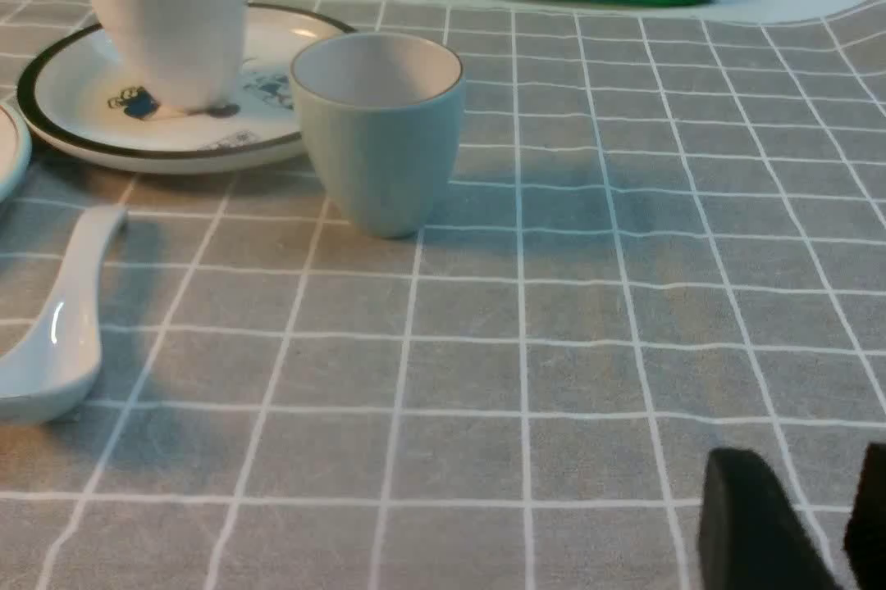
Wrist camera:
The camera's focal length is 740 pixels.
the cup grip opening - 0.067m.
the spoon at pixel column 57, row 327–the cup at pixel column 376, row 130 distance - 0.147m.
